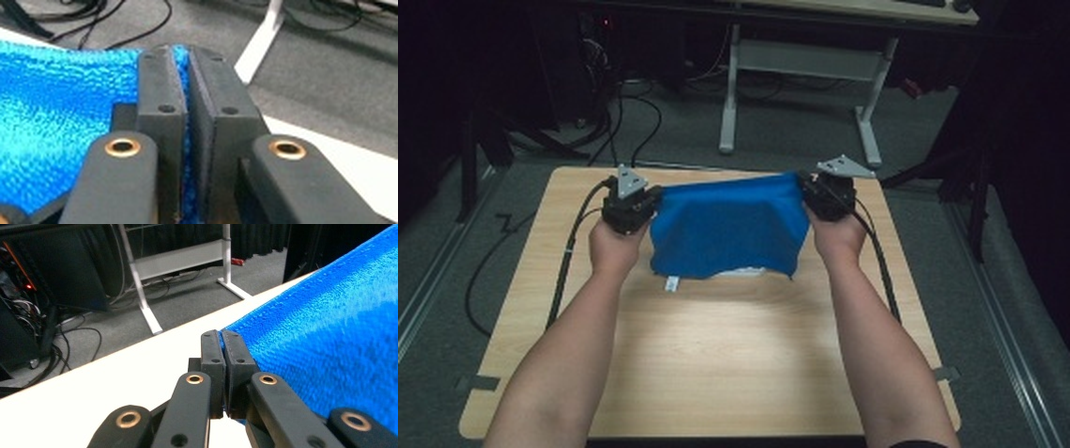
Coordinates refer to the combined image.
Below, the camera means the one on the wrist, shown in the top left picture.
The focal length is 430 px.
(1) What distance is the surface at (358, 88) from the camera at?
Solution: Close to 146cm.
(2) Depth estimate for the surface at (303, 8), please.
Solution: About 180cm from the camera.
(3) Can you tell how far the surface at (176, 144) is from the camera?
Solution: Looks like 8cm.
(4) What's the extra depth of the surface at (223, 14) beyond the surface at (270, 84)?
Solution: The surface at (223, 14) sits 28cm further back.
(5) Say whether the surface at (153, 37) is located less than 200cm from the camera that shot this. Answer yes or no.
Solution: Yes
